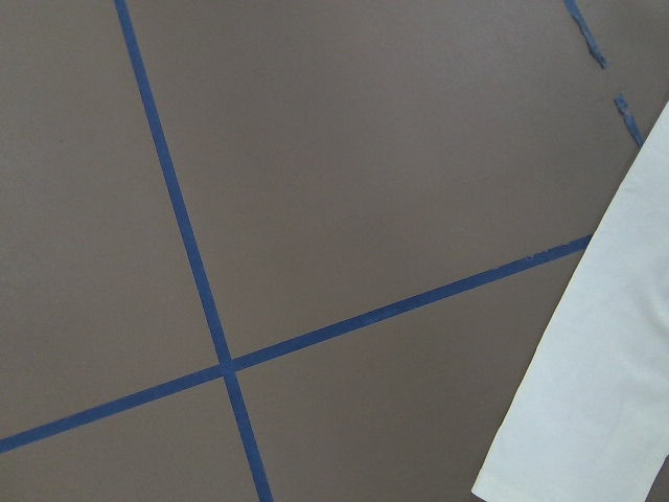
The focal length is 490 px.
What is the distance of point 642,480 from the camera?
37.3 centimetres

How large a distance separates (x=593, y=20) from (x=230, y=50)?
0.340m

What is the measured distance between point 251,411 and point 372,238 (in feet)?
0.557

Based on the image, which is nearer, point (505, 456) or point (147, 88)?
point (505, 456)

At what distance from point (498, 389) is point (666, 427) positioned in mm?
134

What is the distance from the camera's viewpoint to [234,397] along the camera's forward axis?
0.383m

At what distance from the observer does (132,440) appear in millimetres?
375

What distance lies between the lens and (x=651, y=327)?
1.298ft

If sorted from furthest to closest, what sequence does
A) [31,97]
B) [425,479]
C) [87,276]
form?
1. [31,97]
2. [87,276]
3. [425,479]

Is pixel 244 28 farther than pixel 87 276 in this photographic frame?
Yes

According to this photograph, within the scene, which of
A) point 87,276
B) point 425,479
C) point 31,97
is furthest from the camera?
point 31,97

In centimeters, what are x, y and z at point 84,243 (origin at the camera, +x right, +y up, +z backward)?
(-20.9, 0.9, -40.5)

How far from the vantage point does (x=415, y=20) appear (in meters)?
0.451

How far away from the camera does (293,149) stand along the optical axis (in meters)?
0.424

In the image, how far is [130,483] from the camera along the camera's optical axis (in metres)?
0.369

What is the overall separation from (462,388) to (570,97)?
0.908 ft

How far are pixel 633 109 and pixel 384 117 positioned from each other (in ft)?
0.744

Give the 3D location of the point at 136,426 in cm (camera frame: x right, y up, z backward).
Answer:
(-15.4, -13.4, -37.7)

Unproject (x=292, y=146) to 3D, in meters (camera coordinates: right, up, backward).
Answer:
(-0.037, 0.093, -0.425)

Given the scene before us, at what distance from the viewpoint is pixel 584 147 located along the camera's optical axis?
42.9 cm

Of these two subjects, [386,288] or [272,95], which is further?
[272,95]

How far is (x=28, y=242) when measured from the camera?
1.327ft

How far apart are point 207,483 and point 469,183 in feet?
1.058
